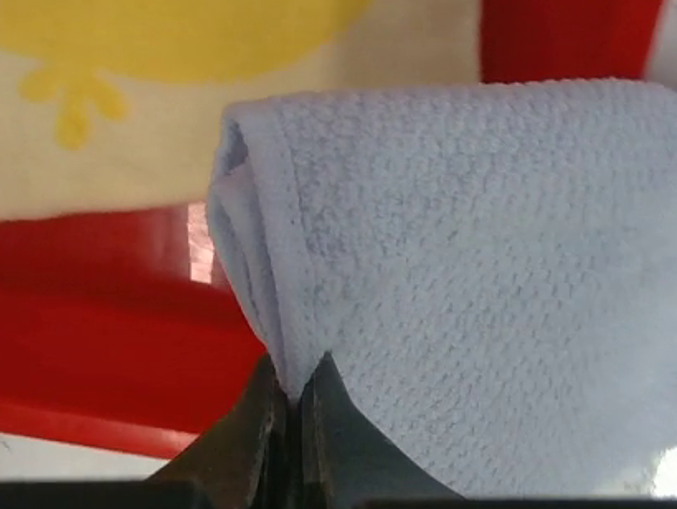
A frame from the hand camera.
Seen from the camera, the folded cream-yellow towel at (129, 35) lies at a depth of 227 mm.
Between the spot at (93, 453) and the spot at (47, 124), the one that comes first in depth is the spot at (47, 124).
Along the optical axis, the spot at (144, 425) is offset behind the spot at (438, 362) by 49 mm.
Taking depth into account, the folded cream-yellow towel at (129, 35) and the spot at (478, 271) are 149 mm apart.
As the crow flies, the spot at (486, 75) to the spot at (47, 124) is 164 mm.
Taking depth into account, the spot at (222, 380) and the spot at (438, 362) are 106 mm apart.
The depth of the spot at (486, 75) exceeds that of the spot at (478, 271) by 85 mm.
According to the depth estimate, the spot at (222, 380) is 240 mm from the camera.
